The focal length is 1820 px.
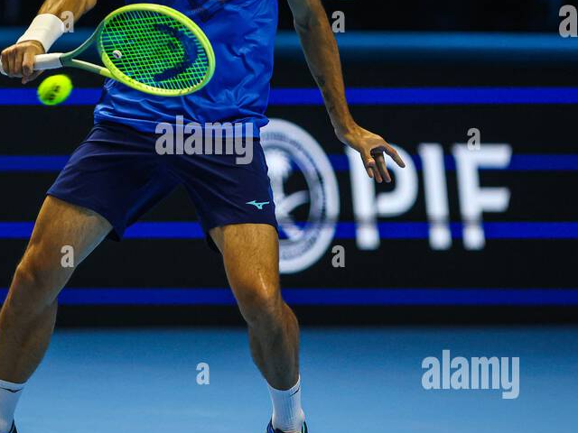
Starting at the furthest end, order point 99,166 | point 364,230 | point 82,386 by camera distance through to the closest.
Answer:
point 364,230, point 82,386, point 99,166

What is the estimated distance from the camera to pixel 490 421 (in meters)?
7.01

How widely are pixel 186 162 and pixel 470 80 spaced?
4.14 metres

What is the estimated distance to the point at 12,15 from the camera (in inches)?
386

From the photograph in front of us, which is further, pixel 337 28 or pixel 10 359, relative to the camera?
pixel 337 28

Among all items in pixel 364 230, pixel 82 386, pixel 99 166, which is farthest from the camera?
pixel 364 230

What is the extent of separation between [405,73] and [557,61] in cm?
76

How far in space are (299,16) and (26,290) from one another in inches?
44.3

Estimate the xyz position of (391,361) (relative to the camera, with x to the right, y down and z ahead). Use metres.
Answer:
(0.46, 0.66, 8.29)

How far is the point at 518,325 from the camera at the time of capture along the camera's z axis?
29.7 ft

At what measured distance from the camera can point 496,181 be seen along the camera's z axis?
8.95 m

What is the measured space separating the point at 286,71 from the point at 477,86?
0.95 metres

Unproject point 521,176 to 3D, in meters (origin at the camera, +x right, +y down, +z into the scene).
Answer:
(1.14, -0.20, 8.99)

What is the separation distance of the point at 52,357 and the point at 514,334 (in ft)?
7.53

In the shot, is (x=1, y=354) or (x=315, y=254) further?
(x=315, y=254)

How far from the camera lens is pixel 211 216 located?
502 centimetres

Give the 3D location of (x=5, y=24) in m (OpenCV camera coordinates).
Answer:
(-1.36, -0.92, 8.66)

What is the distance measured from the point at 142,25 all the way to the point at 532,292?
4523mm

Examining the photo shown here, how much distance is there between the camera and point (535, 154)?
900 centimetres

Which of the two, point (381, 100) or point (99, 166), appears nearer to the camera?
point (99, 166)

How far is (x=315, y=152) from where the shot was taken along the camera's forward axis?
346 inches

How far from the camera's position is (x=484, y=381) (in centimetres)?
787

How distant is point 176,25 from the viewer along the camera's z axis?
4.84 m
